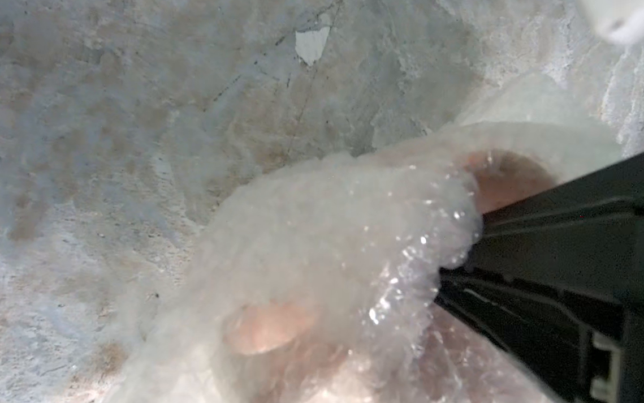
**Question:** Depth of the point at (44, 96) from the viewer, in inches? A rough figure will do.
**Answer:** ~6 inches.

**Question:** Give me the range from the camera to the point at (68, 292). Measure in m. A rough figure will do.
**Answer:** ~0.16 meters.

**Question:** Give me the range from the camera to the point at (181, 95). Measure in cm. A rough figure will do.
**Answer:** ~17 centimeters.

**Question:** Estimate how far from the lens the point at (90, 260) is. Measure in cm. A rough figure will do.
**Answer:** ~16 centimeters.

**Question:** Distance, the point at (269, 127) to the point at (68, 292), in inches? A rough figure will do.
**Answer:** ~4 inches.

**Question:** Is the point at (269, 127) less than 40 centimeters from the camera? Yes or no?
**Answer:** Yes.

